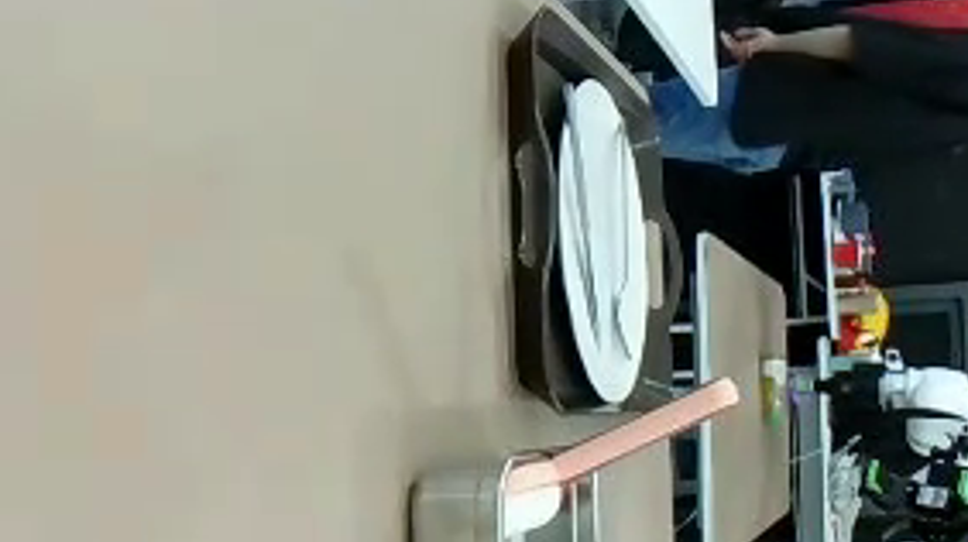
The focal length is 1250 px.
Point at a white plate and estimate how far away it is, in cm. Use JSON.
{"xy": [595, 334], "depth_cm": 93.5}
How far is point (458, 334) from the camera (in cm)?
71.9
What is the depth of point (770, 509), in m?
2.613
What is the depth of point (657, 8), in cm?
141.9
